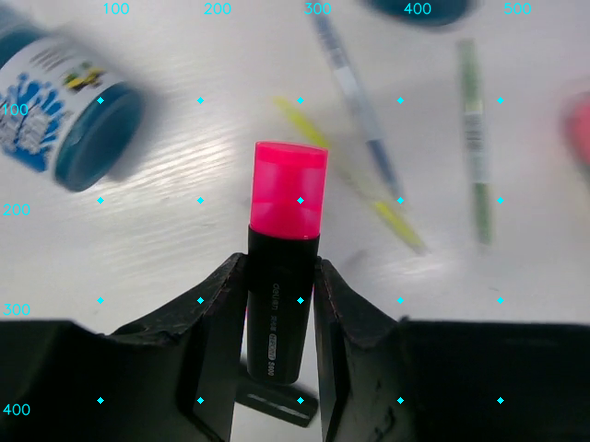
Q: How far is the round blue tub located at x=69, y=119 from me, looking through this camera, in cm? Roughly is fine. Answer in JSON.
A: {"result_cm": 16}
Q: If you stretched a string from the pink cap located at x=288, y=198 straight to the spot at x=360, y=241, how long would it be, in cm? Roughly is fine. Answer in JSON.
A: {"result_cm": 13}
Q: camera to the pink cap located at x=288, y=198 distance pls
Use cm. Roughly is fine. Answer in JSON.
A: {"result_cm": 13}
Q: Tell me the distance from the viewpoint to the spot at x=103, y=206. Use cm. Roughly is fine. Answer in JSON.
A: {"result_cm": 23}
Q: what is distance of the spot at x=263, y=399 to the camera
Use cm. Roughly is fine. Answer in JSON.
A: {"result_cm": 25}
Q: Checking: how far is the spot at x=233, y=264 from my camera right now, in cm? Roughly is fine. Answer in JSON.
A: {"result_cm": 13}
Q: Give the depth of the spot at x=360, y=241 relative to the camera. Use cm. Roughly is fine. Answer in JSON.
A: {"result_cm": 25}
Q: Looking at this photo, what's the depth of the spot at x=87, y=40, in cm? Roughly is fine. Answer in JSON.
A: {"result_cm": 21}
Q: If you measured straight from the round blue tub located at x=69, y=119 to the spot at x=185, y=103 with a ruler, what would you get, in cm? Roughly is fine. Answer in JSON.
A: {"result_cm": 8}
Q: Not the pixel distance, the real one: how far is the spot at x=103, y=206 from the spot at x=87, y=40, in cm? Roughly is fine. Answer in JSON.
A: {"result_cm": 10}
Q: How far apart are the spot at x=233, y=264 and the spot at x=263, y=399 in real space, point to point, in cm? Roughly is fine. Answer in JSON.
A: {"result_cm": 16}
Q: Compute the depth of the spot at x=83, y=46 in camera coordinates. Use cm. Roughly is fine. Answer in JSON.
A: {"result_cm": 21}
